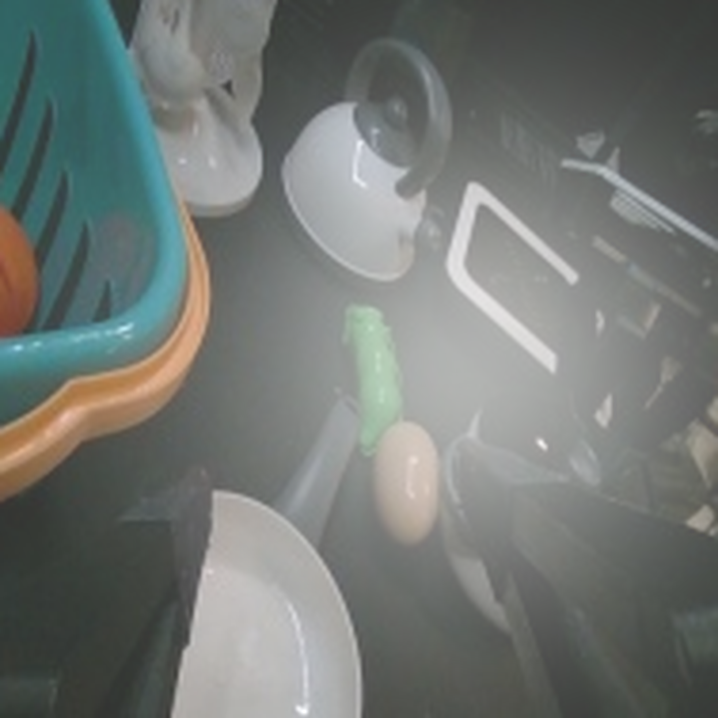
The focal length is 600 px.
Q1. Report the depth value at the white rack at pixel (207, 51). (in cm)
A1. 39.7

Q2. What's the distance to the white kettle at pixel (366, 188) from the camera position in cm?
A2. 44.9

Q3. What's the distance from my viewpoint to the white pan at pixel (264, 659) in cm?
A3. 26.2

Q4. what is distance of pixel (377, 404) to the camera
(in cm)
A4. 38.2

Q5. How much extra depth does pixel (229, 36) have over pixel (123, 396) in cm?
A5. 22.1

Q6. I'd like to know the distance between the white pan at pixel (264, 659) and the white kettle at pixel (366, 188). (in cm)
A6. 27.5

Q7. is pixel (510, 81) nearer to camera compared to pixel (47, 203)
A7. No.

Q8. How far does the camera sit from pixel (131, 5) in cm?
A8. 50.7

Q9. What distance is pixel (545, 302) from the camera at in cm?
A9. 55.0

